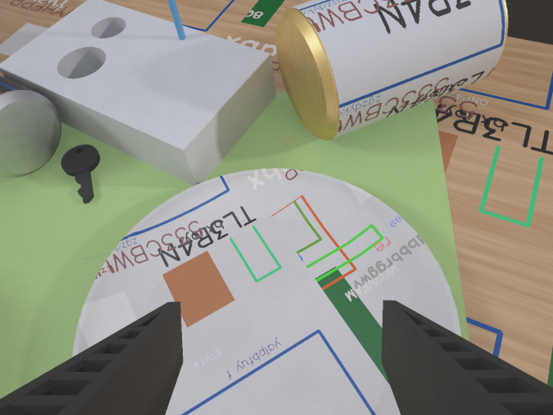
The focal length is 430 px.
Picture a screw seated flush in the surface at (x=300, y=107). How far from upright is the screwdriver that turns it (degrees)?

90

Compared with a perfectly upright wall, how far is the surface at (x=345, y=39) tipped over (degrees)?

60

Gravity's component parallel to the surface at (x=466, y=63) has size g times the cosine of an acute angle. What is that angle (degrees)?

6

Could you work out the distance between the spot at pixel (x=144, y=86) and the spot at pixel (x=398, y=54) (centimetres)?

14

